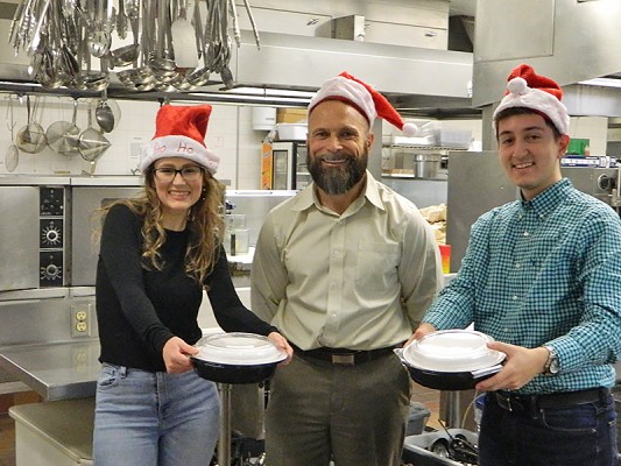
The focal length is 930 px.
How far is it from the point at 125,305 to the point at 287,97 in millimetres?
3662

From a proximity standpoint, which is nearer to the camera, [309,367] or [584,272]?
[584,272]

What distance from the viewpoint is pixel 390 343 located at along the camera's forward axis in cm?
273

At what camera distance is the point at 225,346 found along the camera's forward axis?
2.36m

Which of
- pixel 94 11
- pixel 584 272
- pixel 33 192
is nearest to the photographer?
pixel 584 272

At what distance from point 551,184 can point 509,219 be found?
15 cm

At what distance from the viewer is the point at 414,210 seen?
112 inches

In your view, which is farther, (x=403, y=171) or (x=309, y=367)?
(x=403, y=171)

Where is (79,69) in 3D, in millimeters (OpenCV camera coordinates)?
(-836, -593, 3349)

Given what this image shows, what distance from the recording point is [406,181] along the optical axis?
332 inches

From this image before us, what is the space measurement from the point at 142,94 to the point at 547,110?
4160 mm

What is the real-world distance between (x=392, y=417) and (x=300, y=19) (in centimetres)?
373

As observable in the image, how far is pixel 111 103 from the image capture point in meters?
8.99

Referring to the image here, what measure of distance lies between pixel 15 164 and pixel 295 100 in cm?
386

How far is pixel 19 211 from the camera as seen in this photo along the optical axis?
5.69m

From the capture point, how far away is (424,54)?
5.86m

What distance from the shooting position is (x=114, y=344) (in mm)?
2464

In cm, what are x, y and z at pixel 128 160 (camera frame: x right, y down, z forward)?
(-189, -76, 961)

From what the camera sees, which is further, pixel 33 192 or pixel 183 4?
pixel 33 192

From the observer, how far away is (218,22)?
321 cm

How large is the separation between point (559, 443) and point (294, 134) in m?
6.73

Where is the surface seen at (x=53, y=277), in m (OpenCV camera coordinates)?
(-1.63, 0.28, 5.85)

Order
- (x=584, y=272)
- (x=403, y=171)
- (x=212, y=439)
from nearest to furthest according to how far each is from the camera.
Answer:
(x=584, y=272)
(x=212, y=439)
(x=403, y=171)
